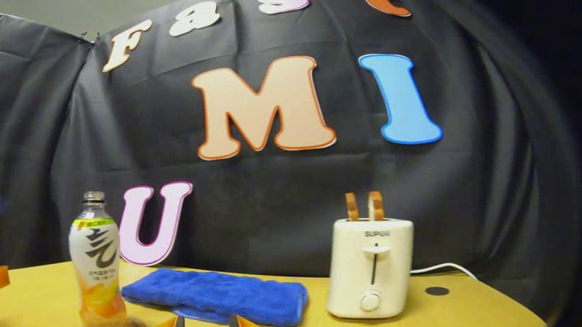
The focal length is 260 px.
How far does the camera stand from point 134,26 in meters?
0.943

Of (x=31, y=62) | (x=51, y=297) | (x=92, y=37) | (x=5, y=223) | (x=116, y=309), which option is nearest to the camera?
(x=116, y=309)

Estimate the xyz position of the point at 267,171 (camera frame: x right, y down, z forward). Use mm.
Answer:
(-64, 26, 698)

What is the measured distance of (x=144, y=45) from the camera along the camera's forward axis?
892 mm

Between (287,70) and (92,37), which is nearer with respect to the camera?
(287,70)

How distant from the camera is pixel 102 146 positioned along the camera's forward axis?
0.808 m

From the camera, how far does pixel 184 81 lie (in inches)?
31.06

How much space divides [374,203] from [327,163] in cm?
24.2

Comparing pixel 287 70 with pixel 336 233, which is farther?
pixel 287 70

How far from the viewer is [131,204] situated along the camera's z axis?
75.6 cm

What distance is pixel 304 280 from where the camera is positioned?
588mm

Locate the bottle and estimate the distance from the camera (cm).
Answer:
(97, 276), 18.4 cm

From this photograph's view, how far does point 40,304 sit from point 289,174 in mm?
695

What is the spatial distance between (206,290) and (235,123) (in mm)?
527

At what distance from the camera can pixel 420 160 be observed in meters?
0.610

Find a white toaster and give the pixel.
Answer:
[370, 268]

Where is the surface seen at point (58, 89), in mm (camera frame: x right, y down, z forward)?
(-1025, -492, 764)

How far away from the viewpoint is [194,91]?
2.534 feet

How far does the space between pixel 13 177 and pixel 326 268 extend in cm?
120.2
